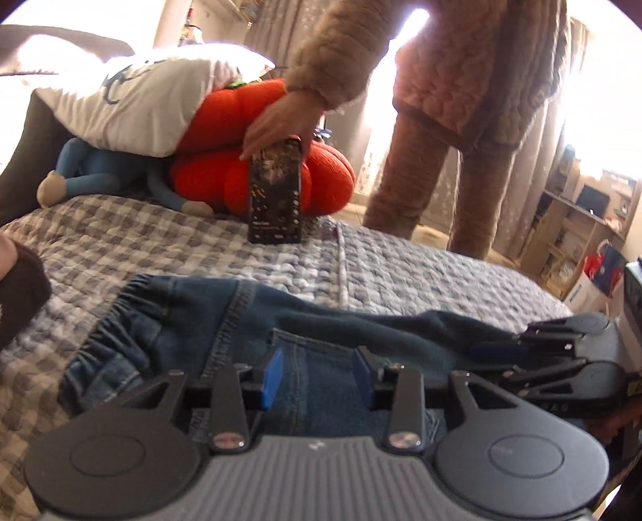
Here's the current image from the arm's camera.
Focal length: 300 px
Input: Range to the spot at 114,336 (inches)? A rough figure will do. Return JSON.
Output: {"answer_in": 6}
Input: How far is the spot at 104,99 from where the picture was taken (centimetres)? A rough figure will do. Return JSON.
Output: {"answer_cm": 35}
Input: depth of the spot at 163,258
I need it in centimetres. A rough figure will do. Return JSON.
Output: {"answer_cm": 34}
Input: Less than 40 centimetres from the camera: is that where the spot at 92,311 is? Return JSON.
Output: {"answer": true}
